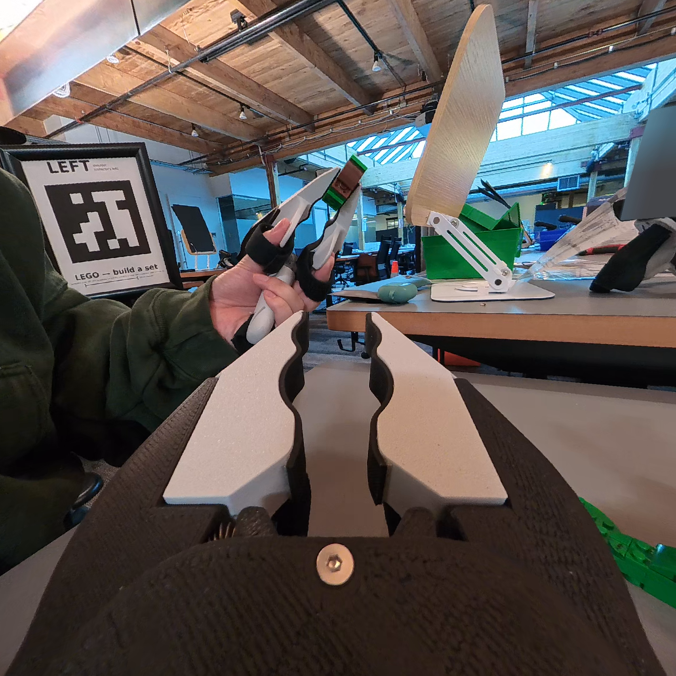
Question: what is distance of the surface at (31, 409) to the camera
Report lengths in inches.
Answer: around 9.5 in

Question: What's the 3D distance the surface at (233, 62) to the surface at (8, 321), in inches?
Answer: around 225.2 in

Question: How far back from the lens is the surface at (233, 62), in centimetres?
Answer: around 441.0 cm

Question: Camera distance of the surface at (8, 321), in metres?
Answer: around 0.246 m

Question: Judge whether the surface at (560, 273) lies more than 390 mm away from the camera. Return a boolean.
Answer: true

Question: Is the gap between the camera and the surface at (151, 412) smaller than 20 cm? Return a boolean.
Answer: false

